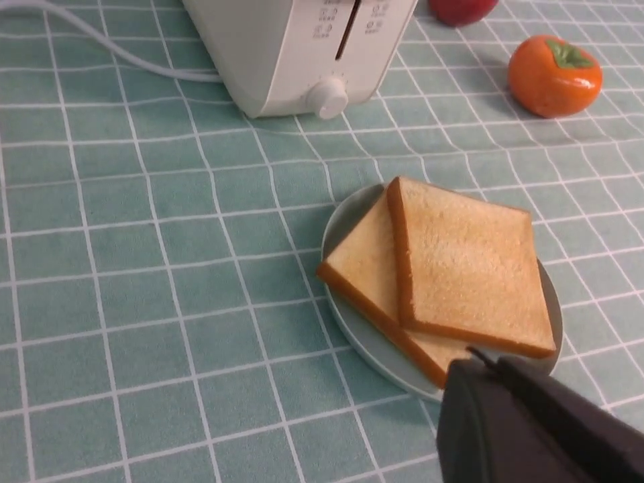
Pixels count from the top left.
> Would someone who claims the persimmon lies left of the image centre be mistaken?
yes
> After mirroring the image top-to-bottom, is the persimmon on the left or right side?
right
